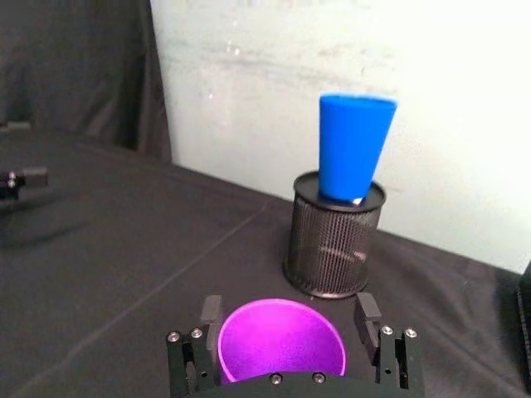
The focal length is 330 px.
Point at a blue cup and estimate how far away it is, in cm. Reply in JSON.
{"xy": [354, 124], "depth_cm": 24.9}
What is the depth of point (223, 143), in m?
0.892
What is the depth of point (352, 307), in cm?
30.0
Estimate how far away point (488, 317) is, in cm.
29.8
